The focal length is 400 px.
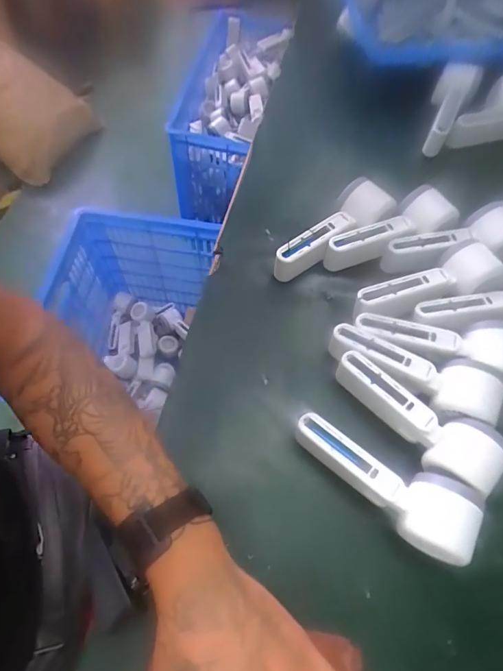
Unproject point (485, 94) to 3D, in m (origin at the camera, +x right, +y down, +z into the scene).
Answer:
(0.348, -0.357, 0.600)

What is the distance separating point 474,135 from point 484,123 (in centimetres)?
1.8

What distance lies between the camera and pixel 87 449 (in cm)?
30.0

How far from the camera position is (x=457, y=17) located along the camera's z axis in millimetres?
599

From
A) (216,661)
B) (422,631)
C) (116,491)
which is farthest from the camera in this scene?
(422,631)

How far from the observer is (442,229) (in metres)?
0.453

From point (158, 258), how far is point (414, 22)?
66.5cm

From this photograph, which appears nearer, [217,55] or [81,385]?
[81,385]

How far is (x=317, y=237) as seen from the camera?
0.437 m

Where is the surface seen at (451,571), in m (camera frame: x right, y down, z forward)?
(0.167, 0.197, 0.328)

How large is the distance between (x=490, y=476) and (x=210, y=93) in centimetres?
110.9

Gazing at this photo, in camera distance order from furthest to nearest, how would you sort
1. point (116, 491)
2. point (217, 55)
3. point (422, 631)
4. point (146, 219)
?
point (217, 55)
point (146, 219)
point (422, 631)
point (116, 491)

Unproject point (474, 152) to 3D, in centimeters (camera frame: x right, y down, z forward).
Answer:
(31.8, -26.0, 57.3)

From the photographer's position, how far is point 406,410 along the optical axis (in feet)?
1.186

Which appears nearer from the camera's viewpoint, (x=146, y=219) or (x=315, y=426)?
(x=315, y=426)

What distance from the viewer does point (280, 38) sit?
1.041 metres

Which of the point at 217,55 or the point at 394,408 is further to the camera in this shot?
the point at 217,55

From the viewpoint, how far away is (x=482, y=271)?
1.366 ft

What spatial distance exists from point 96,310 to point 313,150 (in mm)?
760

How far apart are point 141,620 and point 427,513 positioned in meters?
0.234

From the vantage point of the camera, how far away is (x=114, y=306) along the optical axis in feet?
3.653

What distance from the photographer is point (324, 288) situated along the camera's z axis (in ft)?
1.519

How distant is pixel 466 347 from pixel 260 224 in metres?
0.270
